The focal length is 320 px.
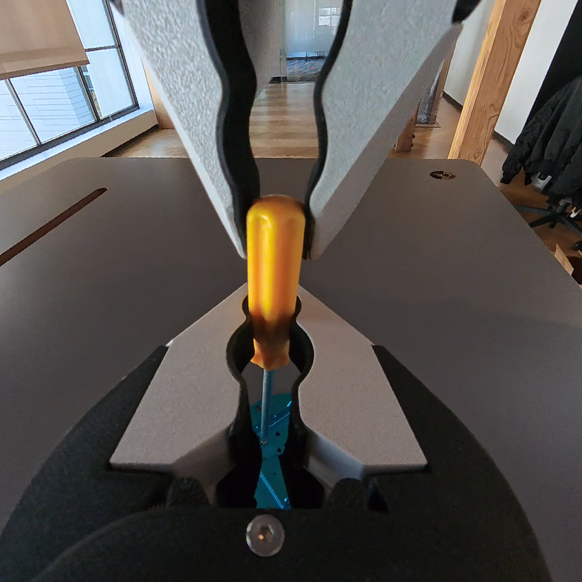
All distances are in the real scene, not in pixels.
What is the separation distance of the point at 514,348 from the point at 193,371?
25.0 centimetres

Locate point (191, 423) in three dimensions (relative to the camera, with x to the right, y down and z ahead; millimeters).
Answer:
(-23, 31, 69)

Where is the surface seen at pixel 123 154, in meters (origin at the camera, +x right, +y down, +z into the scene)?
(-2.367, -1.884, 4.495)

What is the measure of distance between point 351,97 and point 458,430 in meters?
0.07

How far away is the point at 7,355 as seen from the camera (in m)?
0.24

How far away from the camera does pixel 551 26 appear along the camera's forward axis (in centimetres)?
381.0

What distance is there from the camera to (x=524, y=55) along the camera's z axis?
4.19 meters

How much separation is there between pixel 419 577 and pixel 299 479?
0.447ft

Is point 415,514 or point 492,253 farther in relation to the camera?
point 492,253

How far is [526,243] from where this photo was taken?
14.13 inches

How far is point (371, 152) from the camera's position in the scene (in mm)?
78

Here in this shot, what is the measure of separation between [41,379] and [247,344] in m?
0.21

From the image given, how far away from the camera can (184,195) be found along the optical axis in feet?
1.60

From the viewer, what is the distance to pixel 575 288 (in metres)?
0.30

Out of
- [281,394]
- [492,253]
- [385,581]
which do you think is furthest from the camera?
[492,253]

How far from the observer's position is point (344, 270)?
0.33 m

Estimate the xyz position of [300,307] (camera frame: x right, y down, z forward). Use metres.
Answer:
(0.003, 0.007, 0.115)

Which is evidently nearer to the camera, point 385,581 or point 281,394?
point 385,581

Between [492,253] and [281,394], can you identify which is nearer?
[281,394]

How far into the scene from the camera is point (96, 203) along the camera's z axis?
0.47 metres

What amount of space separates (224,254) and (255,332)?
0.830 ft

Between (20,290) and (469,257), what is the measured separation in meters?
0.46

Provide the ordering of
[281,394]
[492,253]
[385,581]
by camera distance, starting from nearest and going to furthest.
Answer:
[385,581] < [281,394] < [492,253]
